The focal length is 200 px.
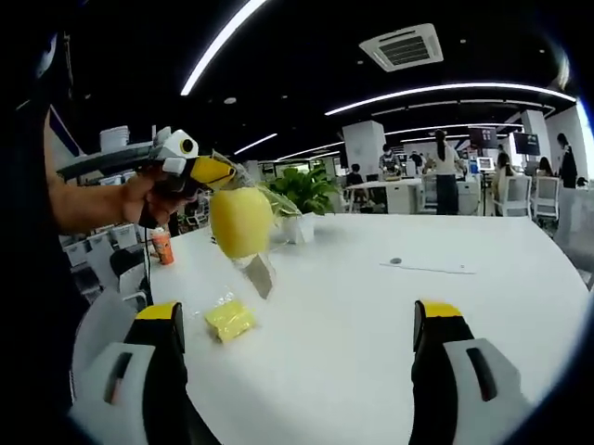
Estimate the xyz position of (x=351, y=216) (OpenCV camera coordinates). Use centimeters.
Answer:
(32.4, -1.4, 116.7)

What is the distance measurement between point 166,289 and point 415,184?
3201 mm

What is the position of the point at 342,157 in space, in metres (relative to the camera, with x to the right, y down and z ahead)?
(1.373, -1.897, 5.699)

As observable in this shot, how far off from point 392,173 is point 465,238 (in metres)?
3.666

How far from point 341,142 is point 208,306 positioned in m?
6.120

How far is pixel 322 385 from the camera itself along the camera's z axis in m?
0.203

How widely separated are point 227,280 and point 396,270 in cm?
52.0

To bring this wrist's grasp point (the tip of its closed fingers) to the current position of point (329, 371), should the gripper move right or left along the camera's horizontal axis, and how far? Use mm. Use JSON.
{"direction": "right", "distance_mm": 36}

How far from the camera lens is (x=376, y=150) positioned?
509.1cm

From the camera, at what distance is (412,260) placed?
0.506 m

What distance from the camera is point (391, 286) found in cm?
41.5

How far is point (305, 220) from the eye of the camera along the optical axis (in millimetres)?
826

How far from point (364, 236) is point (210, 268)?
0.648m

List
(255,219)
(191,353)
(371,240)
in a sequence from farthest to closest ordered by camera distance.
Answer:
(371,240) > (191,353) > (255,219)

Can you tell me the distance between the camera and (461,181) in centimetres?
211.5

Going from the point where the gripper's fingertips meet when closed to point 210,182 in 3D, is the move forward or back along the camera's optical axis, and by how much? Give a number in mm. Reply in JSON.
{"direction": "forward", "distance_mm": 76}

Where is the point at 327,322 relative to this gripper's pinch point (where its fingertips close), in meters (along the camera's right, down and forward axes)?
(0.046, 0.150, 0.219)

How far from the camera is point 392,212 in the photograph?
9.861 feet

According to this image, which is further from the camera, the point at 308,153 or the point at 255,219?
the point at 308,153

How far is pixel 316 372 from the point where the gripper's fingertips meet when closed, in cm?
20.7

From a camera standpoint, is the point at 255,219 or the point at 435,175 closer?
the point at 255,219

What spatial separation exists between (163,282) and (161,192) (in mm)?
577

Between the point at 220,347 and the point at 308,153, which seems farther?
the point at 308,153

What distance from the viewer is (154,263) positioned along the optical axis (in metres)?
0.833

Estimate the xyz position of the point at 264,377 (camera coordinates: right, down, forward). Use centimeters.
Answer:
(-5.4, 25.0, 22.7)

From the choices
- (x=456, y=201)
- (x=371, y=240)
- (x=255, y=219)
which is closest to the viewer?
(x=255, y=219)

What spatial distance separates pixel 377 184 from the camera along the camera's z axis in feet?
10.605
